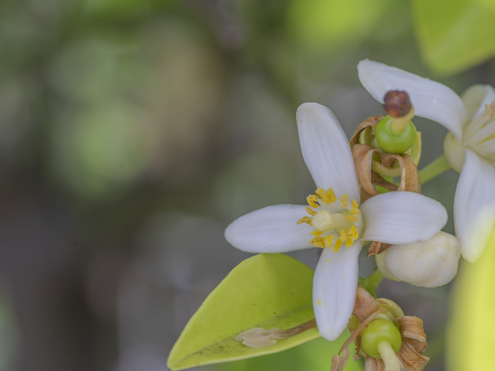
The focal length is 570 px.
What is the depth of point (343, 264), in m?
0.076
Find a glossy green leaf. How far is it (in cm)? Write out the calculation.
Pixel: (246, 310)
Edge pixels: (167, 364), (312, 272)
Apparent span = sqrt((312 - 167)^2 + (364 - 272)^2) = 172 px
Physical span: about 2.2 cm
Distance = focal length * physical span / apparent span = 570 * 2.2 / 172 = 7.3 cm
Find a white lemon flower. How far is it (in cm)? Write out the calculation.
Pixel: (335, 219)
Edge pixels: (327, 109), (335, 338)
Apparent span = sqrt((335 - 327)^2 + (338 - 109)^2) = 229 px
Physical span: about 3.2 cm
Distance = focal length * physical span / apparent span = 570 * 3.2 / 229 = 8.0 cm
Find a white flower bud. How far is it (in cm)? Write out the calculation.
Pixel: (422, 261)
Edge pixels: (378, 267), (459, 256)
Apparent span = sqrt((459 - 378)^2 + (267 - 256)^2) = 82 px
Physical span: about 1.0 cm
Distance = focal length * physical span / apparent span = 570 * 1.0 / 82 = 7.0 cm
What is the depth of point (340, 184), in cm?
8.1
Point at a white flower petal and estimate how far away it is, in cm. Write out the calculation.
Pixel: (418, 92)
Edge pixels: (357, 64), (466, 119)
Apparent span = sqrt((466 - 357)^2 + (119 - 64)^2) = 122 px
Physical span: about 1.7 cm
Distance = focal length * physical span / apparent span = 570 * 1.7 / 122 = 7.9 cm
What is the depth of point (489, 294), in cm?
5.4
